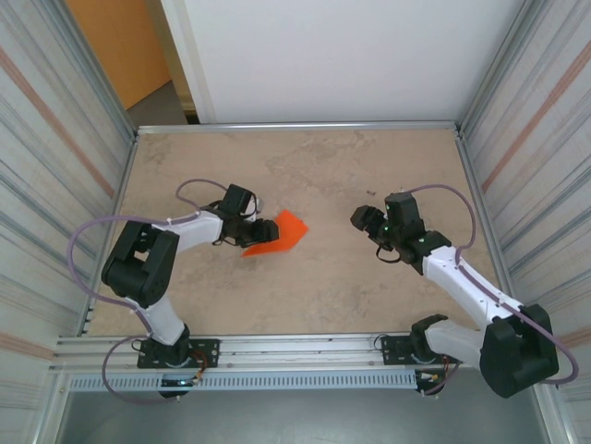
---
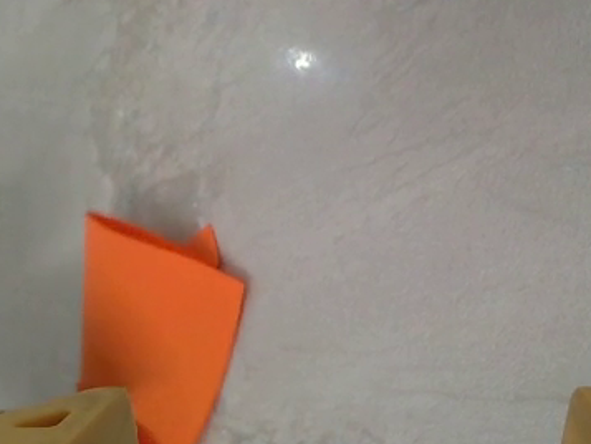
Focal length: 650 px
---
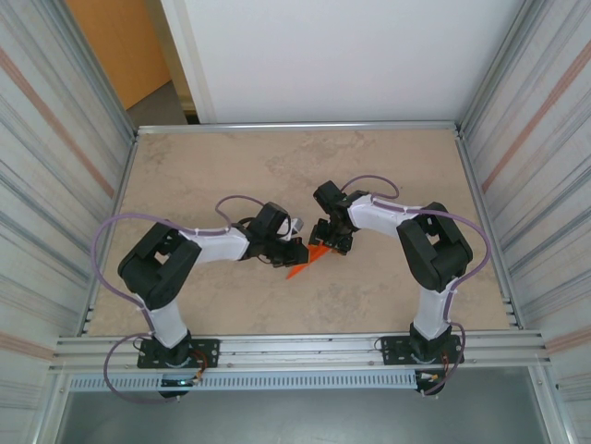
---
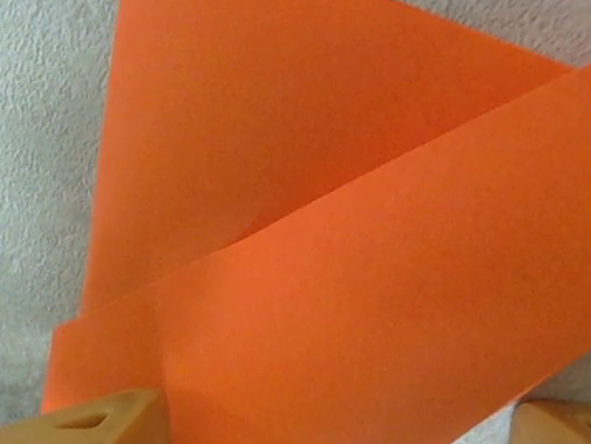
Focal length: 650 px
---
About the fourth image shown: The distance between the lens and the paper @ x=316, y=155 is 7cm.
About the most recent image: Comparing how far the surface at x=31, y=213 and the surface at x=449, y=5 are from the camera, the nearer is the surface at x=449, y=5.
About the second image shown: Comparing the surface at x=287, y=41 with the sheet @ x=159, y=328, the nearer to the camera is the surface at x=287, y=41.
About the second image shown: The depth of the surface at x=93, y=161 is 37cm.
